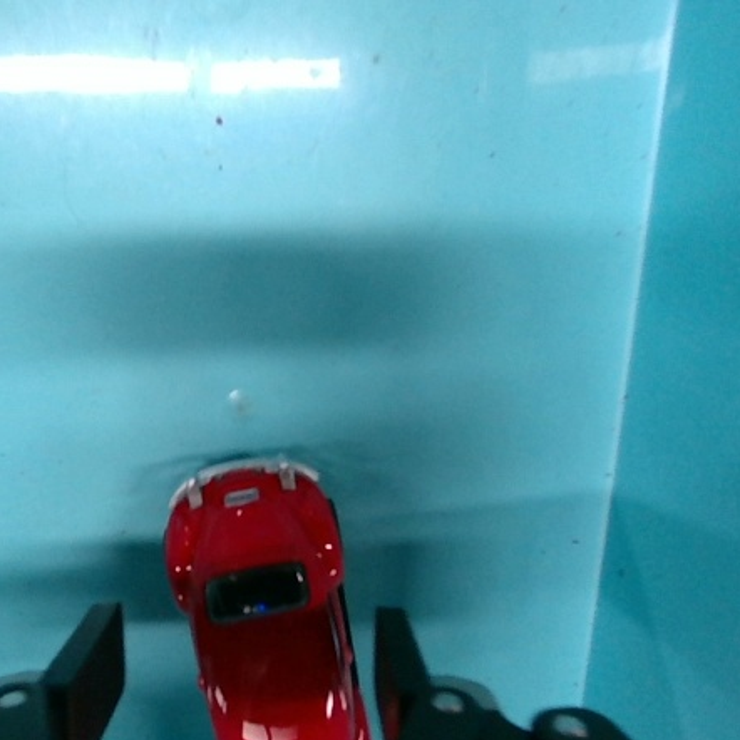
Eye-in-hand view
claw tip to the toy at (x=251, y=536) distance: 1.2 inches
